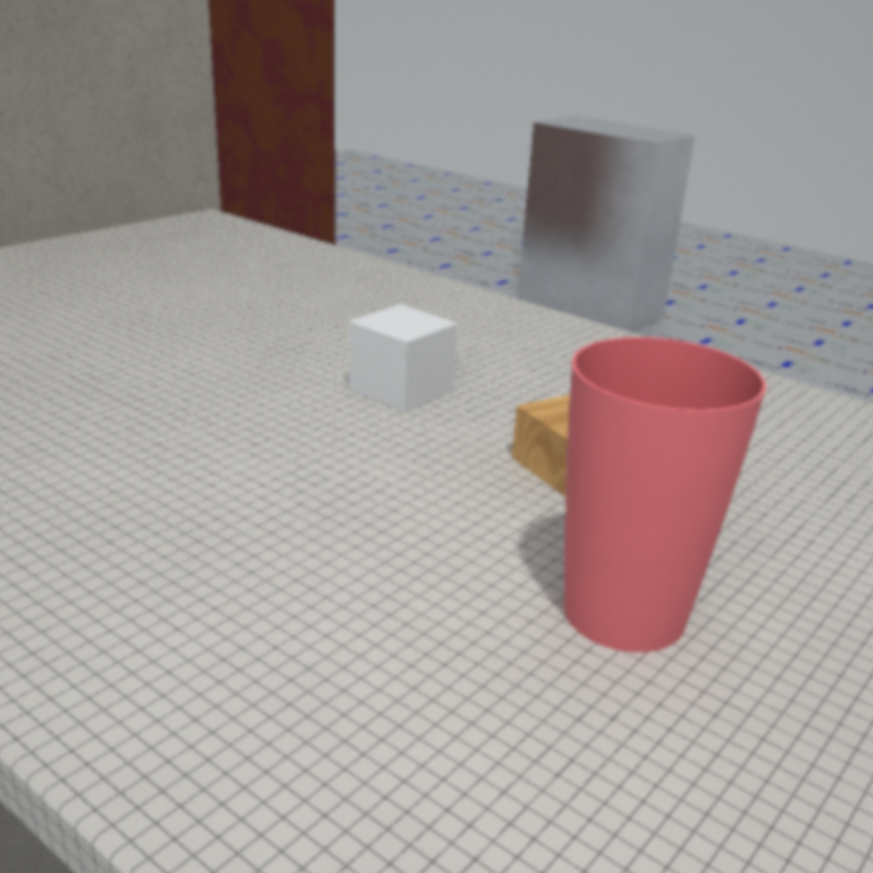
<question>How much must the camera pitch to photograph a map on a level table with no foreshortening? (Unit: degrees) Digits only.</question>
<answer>64</answer>
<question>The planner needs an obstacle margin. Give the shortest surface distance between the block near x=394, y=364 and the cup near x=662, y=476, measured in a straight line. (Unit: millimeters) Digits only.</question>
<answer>184</answer>
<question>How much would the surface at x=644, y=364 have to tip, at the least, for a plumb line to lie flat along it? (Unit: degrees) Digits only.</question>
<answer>3</answer>
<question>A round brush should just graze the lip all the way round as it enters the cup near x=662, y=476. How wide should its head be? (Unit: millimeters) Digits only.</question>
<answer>68</answer>
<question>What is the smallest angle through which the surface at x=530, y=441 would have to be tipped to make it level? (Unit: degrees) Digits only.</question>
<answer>90</answer>
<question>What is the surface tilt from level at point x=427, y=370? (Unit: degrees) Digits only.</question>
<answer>90</answer>
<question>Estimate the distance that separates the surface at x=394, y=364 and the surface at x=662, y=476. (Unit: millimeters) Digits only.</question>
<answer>257</answer>
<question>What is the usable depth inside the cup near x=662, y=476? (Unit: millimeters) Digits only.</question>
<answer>105</answer>
